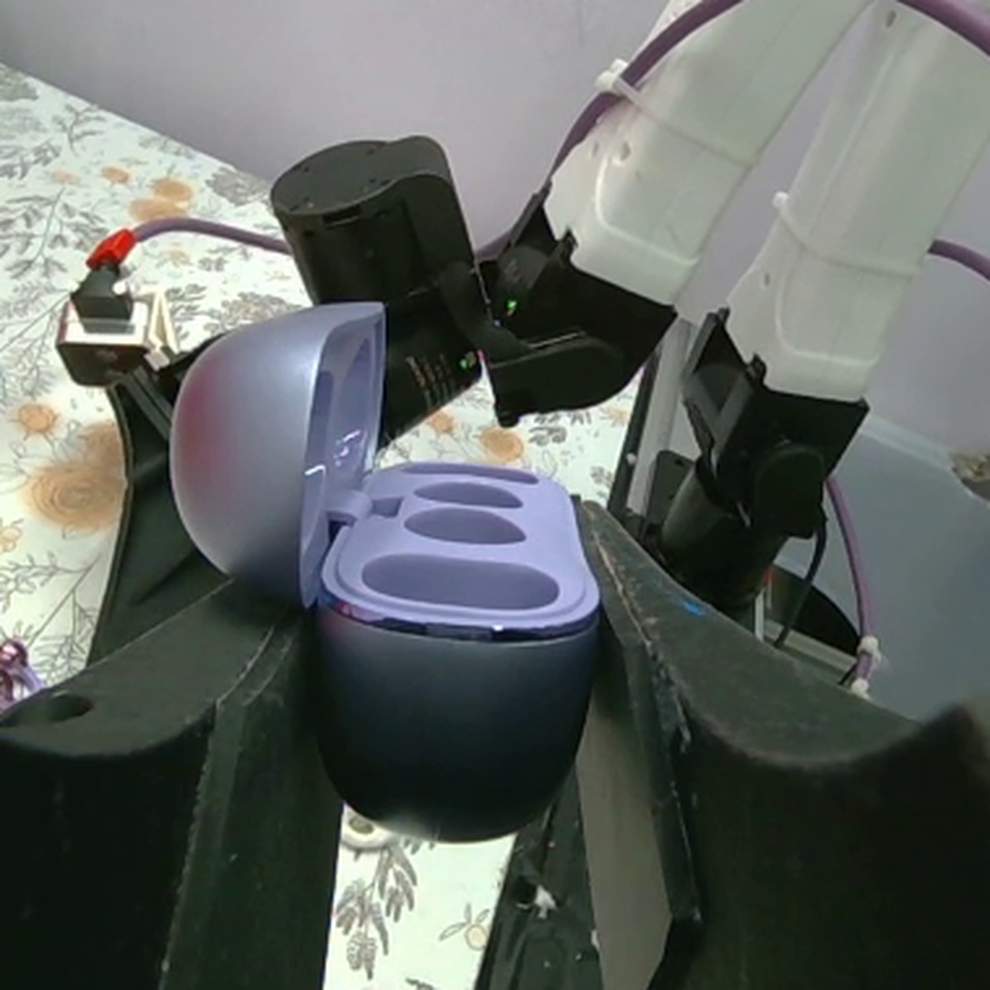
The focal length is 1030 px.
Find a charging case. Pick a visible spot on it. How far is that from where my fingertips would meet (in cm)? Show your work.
Where the fingertips would meet: at (462, 518), depth ≈ 14.9 cm
Charging case: at (444, 582), depth ≈ 10.0 cm
Ahead = object depth - fingertip depth = 10.0 - 14.9 = -4.9 cm
Right of the fingertips ≈ -0.1 cm
Down from the fingertips ≈ 0.0 cm
Total distance = √(ahead² + right² + down²) = √((-4.9)² + (-0.1)² + 0.0²) = 4.9 cm
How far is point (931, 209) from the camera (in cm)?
40.8
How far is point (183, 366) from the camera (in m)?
0.411
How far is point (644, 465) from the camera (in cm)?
63.6
